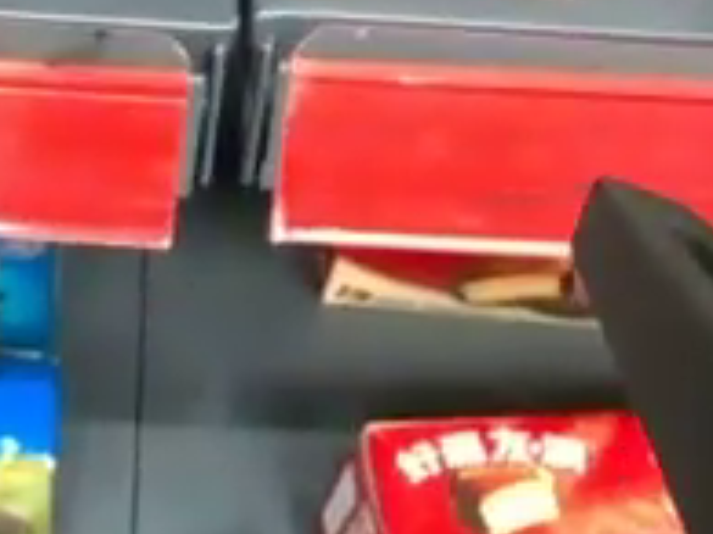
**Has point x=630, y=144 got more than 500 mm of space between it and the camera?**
No.

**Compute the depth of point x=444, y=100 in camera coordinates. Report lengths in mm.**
Approximately 254 mm.

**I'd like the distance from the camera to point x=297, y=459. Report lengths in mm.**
Approximately 637 mm.

